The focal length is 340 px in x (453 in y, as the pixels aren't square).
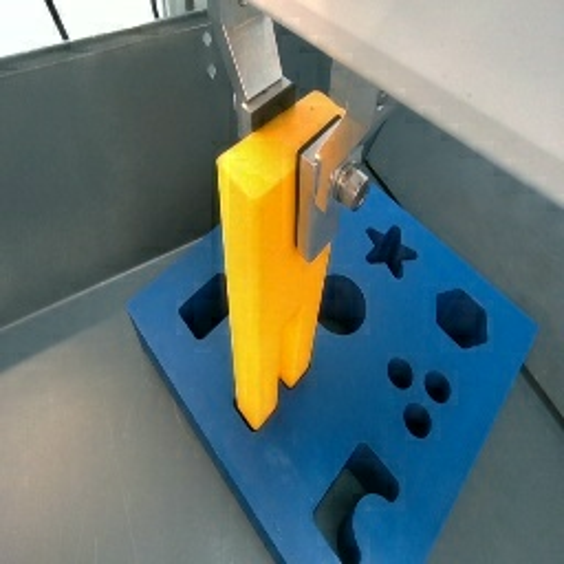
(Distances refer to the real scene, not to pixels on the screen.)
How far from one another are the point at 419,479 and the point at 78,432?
0.813 ft

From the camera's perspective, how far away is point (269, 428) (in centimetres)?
22.2

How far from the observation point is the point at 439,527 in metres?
0.201

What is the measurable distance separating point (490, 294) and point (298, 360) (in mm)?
175

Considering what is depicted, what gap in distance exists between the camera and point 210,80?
301mm

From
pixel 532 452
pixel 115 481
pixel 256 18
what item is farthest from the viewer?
pixel 532 452

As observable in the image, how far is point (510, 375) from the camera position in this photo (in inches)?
9.74

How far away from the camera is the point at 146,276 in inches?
13.12

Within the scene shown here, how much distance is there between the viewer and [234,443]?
21.7cm

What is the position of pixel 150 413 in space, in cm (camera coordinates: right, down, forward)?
(-10.0, 7.9, 27.3)

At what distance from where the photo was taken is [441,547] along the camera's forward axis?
0.788 ft

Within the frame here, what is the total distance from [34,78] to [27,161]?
1.87 inches

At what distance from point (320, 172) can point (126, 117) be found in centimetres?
22.9

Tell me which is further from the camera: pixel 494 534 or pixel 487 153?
pixel 494 534

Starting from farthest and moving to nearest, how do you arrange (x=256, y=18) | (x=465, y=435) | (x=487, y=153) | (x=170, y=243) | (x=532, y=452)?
(x=170, y=243) > (x=532, y=452) > (x=465, y=435) > (x=256, y=18) > (x=487, y=153)

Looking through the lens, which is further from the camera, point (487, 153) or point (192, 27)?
point (192, 27)

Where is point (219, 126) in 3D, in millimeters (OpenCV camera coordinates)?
(-53, -110, 322)

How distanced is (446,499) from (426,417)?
1.56 inches

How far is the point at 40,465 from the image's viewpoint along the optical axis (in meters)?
0.252

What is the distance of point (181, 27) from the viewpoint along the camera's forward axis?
27.2 cm

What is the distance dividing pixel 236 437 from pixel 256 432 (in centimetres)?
1.3

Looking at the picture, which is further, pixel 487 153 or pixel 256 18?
pixel 256 18

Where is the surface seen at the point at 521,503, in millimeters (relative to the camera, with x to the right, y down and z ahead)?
(184, 125, 255)
